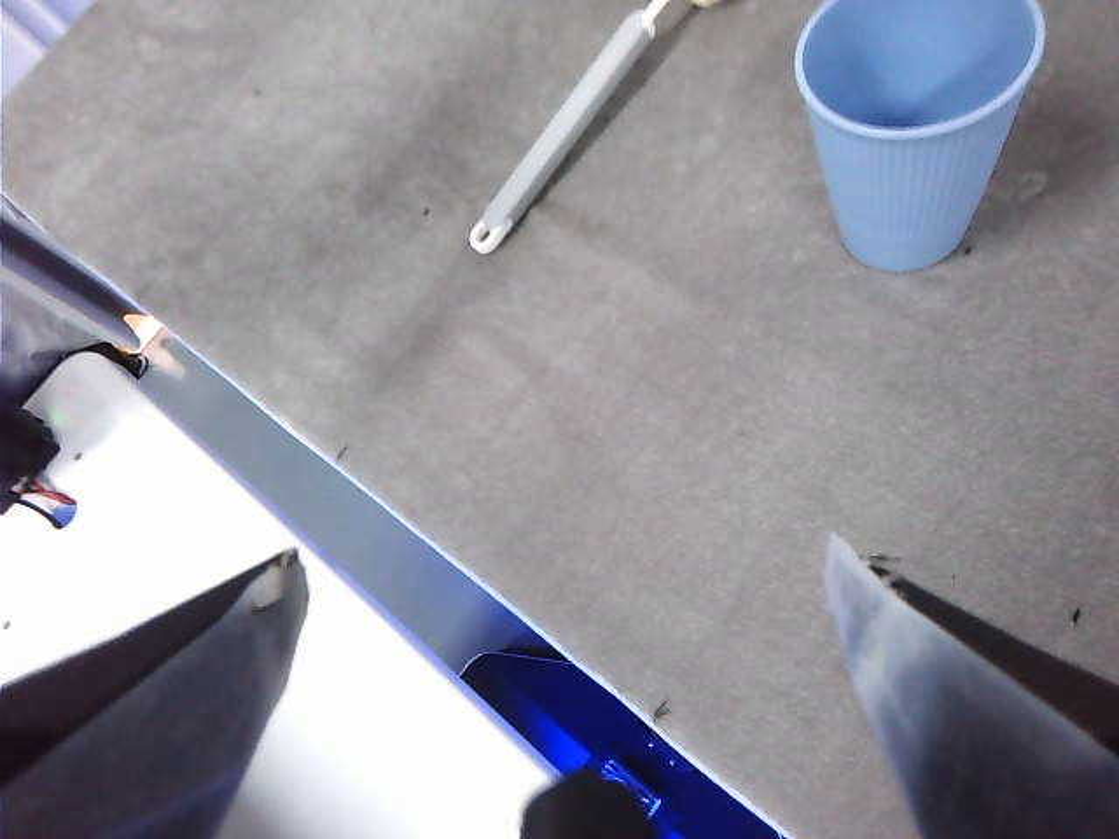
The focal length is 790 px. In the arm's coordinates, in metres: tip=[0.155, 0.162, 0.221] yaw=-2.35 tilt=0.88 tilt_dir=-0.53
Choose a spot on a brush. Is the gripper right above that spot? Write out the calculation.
Brush: pixel (563, 133)
Where the gripper would land: (721, 718)
Offset right in the picture ≈ -0.061 m
Offset up in the picture ≈ 0.309 m
Picture right, in the arm's axes = (cos(yaw), sin(yaw)) = (cos(-2.35), sin(-2.35)) = (-0.703, -0.711)
Picture up, in the arm's axes = (-sin(yaw), cos(yaw)) = (0.711, -0.703)
Move = offset right × picture right + offset up × picture up = -0.061 × (-0.703, -0.711) + 0.309 × (0.711, -0.703) = (0.263, -0.174) m
Target = tip + move = (0.155, 0.162) + (0.263, -0.174) = (0.418, -0.012) m
Distance to move = √(0.263² + (-0.174)²) = 0.315 m
Lined up (within 0.02 m)? 0.315 ≥ 0.02, so no
